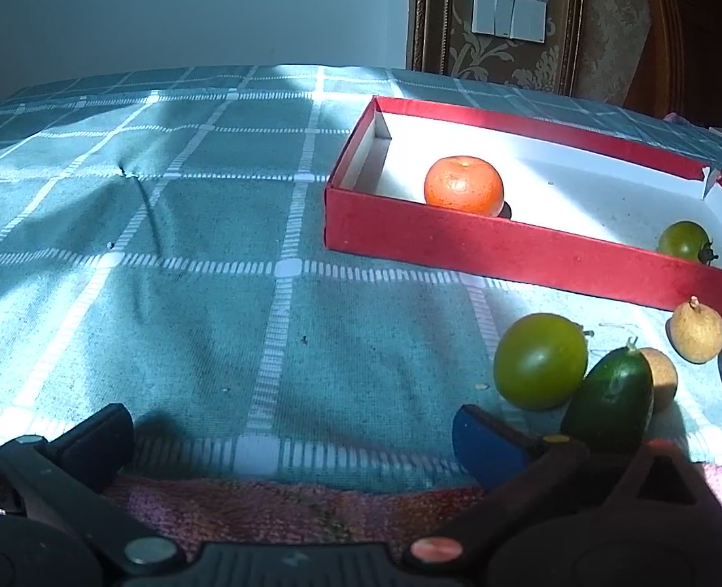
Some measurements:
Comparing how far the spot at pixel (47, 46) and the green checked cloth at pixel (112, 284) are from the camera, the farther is the spot at pixel (47, 46).
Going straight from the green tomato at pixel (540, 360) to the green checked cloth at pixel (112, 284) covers 18.3 centimeters.
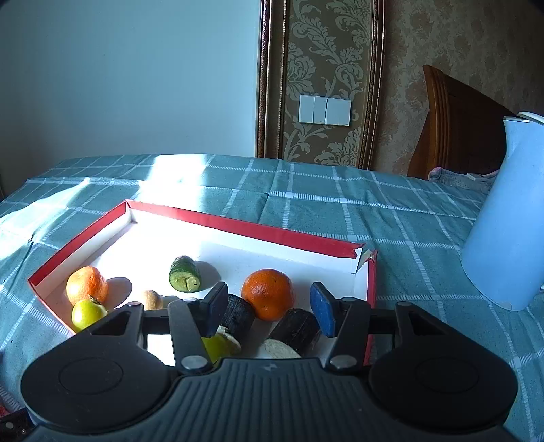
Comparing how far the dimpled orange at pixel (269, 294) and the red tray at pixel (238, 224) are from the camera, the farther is the red tray.
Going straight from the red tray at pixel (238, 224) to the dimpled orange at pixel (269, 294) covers 10.7 centimeters.
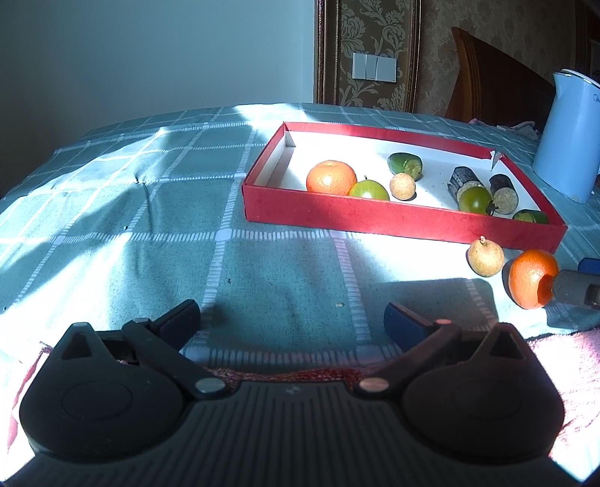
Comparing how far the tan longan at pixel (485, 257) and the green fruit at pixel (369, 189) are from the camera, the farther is the green fruit.
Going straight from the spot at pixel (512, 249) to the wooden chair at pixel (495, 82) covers 119.8 centimeters.
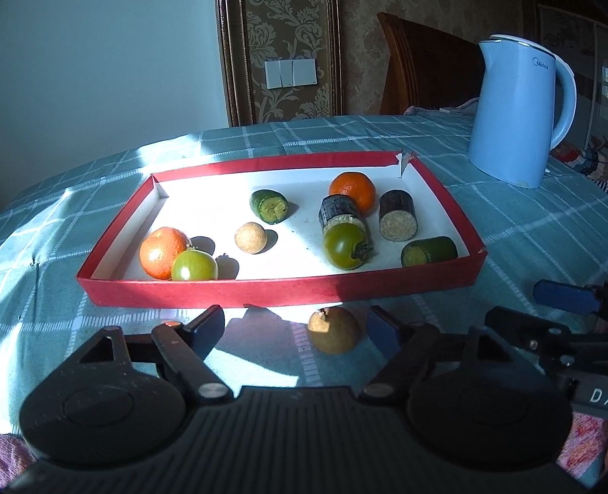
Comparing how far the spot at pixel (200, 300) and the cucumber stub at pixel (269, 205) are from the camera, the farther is the cucumber stub at pixel (269, 205).
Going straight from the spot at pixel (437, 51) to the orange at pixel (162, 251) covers 134.4 centimeters.
